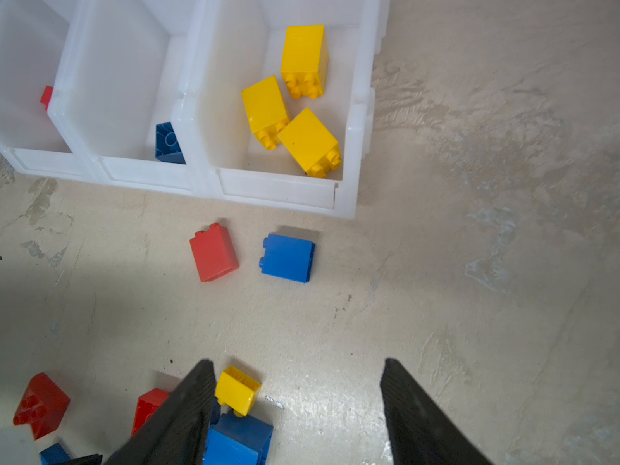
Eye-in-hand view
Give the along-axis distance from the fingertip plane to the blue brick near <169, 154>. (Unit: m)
approximately 0.192m
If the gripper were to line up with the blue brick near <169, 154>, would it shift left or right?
left
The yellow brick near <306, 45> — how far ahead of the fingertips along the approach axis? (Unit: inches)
approximately 7.4in
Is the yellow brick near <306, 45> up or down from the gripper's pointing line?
up
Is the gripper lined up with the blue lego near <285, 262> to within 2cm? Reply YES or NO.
NO
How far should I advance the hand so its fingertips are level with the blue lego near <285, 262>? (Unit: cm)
approximately 11.7cm
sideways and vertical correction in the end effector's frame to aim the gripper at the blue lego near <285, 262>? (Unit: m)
0.008m left / 0.030m down
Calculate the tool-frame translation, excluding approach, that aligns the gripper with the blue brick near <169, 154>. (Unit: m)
0.119m left / 0.035m up
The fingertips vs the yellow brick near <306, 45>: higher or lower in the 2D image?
lower
